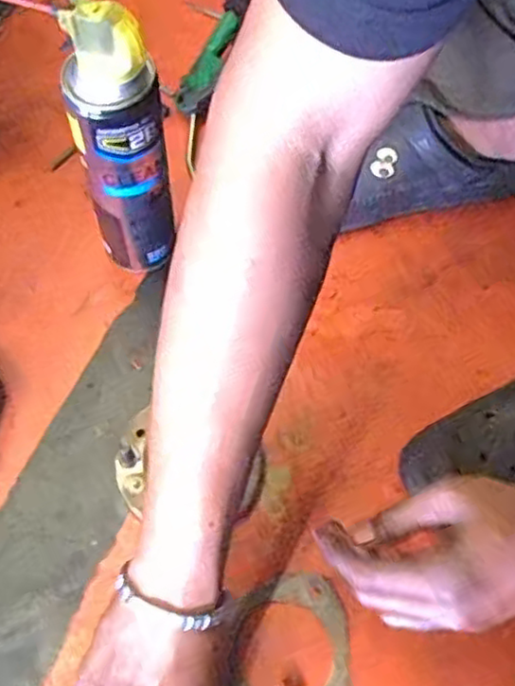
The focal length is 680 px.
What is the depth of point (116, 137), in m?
0.479
